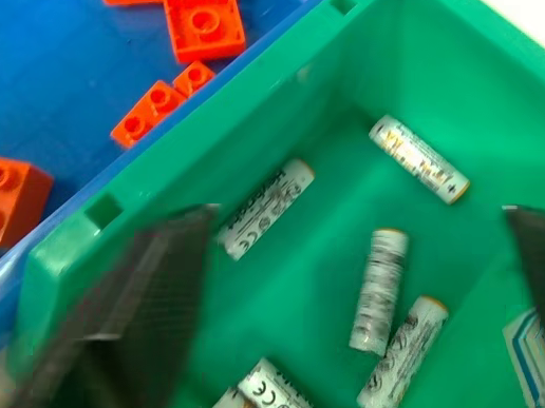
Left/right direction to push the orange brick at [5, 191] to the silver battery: right.
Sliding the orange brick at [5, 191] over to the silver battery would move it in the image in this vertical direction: down.
